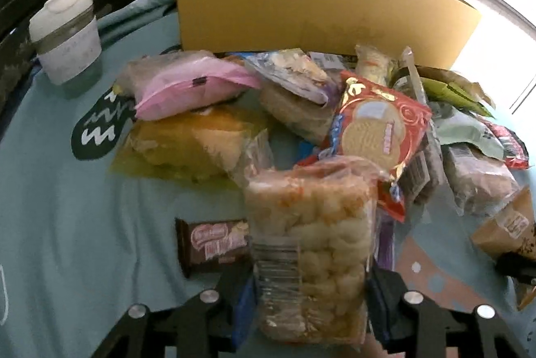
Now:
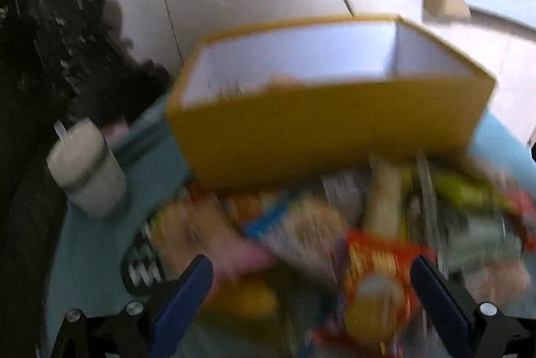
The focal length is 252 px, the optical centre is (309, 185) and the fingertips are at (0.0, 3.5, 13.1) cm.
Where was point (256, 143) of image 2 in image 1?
[256, 3]
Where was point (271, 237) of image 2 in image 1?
[258, 63]
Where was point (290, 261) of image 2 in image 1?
[277, 88]
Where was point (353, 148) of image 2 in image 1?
[341, 34]
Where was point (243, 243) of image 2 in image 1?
[226, 62]
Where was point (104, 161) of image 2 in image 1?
[88, 23]
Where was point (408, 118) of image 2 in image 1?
[400, 19]
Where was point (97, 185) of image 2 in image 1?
[74, 44]
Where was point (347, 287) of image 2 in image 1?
[345, 109]
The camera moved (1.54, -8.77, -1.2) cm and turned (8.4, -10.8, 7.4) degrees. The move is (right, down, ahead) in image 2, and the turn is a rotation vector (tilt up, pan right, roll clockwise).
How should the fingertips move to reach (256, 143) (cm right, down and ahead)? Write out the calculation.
Same point in image 1: (256, 3)
Lens distortion: too large to triangulate
Depth ~ 21.0 cm
Right of the camera ~ -4.6 cm
Down from the camera ~ -3.6 cm
From the fingertips = (right, down, depth) - fingertips = (-4.6, -3.6, 21.0) - (0.0, 3.5, 13.1) = (-4.6, -7.1, 7.9) cm
Between the fingers? no
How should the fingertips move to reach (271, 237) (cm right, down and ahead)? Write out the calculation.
Same point in image 1: (258, 63)
Lens distortion: too large to triangulate
Depth ~ 16.7 cm
Right of the camera = (x - centre x) * depth / focal length = (271 - 309) * 16.7 / 252 = -2.5 cm
Down from the camera = (y - centre y) * depth / focal length = (237 - 185) * 16.7 / 252 = 3.4 cm
From the fingertips = (right, down, depth) - fingertips = (-2.5, 3.4, 16.7) - (0.0, 3.5, 13.1) = (-2.5, -0.1, 3.6) cm
Between the fingers? no
